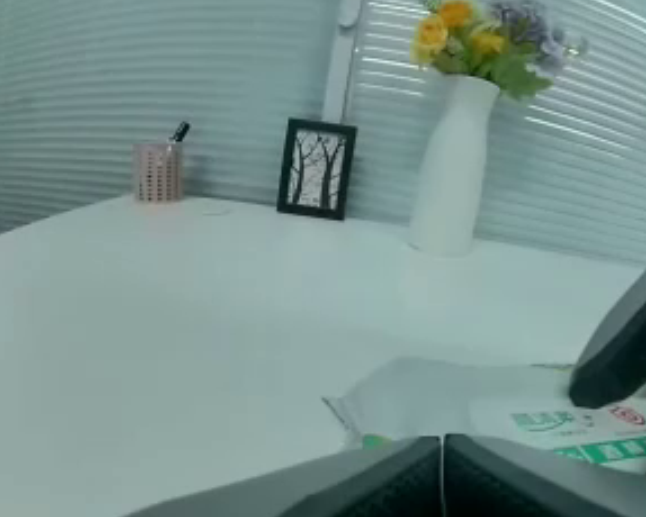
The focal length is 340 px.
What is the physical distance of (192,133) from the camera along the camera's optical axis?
2.143 ft

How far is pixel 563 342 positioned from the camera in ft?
0.769

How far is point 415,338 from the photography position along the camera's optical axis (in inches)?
9.50

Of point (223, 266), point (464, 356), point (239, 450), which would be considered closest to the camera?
point (239, 450)

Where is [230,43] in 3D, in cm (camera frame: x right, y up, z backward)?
(-18.5, 38.2, -58.8)

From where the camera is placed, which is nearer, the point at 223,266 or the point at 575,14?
the point at 223,266

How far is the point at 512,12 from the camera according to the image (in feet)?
1.120

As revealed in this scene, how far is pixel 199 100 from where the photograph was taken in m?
0.632

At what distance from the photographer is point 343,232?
50.9 cm

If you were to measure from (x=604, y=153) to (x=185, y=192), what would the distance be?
2.654ft

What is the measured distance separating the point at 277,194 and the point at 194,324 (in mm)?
374

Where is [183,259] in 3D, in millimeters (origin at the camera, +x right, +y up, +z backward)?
(-143, 0, -360)

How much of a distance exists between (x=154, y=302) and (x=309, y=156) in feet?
1.231

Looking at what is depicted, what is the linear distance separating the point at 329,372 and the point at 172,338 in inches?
4.25

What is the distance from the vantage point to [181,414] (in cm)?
16.6

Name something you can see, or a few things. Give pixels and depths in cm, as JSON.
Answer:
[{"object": "pen cup", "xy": [158, 174], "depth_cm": 57.4}]

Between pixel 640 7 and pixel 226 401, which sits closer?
pixel 226 401

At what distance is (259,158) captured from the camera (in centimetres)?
63.6
